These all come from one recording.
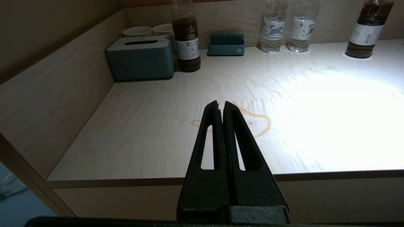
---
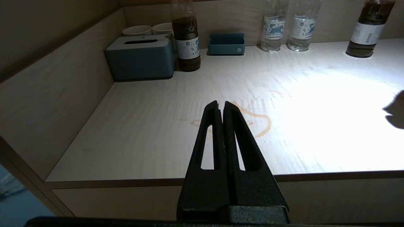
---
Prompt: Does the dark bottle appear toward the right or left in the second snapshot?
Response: right

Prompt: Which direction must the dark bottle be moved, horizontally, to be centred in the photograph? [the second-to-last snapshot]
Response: left

